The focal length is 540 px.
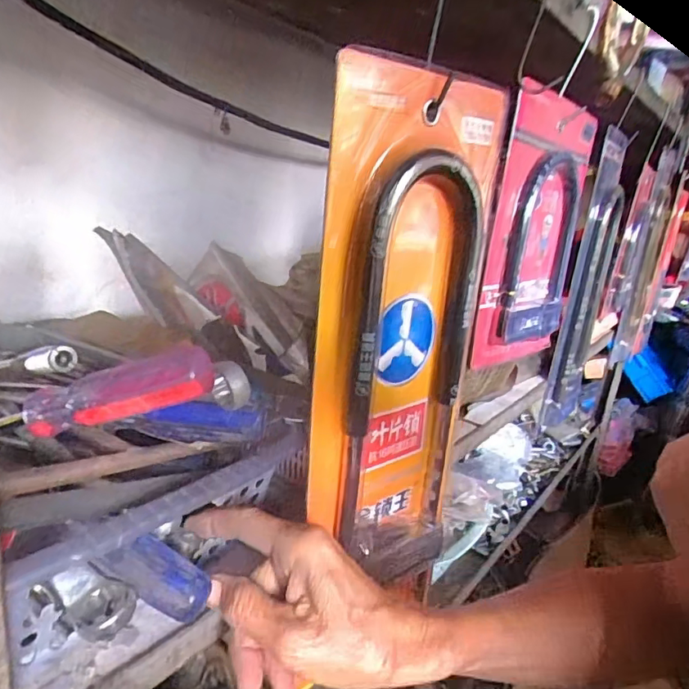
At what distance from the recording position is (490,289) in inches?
20.23

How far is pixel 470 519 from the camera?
72.9 centimetres

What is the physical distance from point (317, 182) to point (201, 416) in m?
0.60

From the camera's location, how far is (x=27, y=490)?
0.23 meters

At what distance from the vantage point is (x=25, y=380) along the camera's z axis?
0.32 m

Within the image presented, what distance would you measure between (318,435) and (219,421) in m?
0.06

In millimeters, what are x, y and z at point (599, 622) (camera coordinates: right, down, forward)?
(154, 168, 326)

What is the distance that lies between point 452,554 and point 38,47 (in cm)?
72.0

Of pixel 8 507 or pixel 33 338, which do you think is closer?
pixel 8 507

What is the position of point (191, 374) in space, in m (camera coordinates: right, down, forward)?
(-0.075, 0.015, 0.264)

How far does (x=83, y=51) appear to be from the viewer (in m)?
0.51

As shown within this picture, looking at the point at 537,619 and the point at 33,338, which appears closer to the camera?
the point at 537,619

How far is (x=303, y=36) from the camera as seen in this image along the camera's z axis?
0.61m

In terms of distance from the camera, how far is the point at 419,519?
415 mm

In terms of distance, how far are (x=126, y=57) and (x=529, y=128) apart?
0.36 metres

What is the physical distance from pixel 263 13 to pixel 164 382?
446mm

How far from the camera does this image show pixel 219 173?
698 mm

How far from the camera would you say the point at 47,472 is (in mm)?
241

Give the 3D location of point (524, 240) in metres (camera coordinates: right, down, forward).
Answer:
(0.173, -0.101, 0.521)

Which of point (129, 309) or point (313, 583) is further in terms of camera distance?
point (129, 309)

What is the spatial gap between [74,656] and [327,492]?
0.16 meters

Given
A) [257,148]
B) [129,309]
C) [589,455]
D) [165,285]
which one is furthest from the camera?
[589,455]

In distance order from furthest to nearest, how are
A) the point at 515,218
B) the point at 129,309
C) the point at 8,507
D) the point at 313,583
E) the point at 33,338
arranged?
the point at 129,309 → the point at 515,218 → the point at 33,338 → the point at 313,583 → the point at 8,507
